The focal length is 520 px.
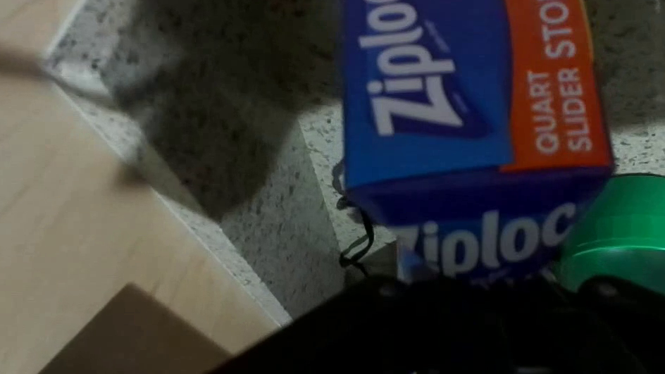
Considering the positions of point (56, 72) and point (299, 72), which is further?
point (299, 72)

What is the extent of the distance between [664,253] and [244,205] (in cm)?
22.9

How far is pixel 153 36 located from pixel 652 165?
11.02 inches

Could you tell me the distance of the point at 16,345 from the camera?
0.169 metres

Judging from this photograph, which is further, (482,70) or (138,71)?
(138,71)

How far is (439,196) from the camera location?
3.74 inches

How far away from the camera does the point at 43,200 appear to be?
171 mm

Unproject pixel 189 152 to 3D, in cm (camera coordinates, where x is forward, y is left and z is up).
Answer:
(21.3, 5.7, 1.4)

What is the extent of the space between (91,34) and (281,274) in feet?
0.714

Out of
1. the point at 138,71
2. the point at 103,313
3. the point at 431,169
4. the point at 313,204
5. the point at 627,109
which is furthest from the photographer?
the point at 313,204

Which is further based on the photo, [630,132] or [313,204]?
[313,204]

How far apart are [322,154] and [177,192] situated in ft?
0.518

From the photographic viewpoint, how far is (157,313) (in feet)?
0.803

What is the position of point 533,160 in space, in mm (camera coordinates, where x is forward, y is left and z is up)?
(91, -36, 5)

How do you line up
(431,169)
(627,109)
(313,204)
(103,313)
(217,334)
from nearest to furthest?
1. (431,169)
2. (103,313)
3. (627,109)
4. (217,334)
5. (313,204)

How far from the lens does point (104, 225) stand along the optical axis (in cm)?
20.1

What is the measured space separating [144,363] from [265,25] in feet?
0.563

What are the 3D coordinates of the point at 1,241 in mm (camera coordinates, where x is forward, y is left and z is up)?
(158, 97, -16)

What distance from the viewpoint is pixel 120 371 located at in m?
0.223

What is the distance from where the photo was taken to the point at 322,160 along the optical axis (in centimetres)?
37.4

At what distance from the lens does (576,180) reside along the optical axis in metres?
0.091

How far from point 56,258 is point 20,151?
40 mm

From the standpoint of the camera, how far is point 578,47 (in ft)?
0.318
